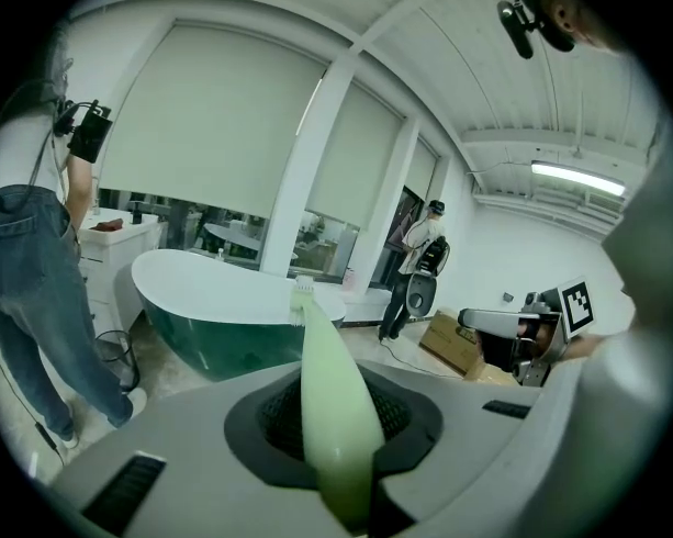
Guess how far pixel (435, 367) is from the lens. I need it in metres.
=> 1.57 metres
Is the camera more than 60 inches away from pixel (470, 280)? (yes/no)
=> yes
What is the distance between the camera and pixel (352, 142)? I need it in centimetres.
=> 135 centimetres
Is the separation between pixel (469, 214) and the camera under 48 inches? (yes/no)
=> no
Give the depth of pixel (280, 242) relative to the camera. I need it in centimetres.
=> 123 centimetres
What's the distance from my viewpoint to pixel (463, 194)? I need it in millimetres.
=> 2252 millimetres
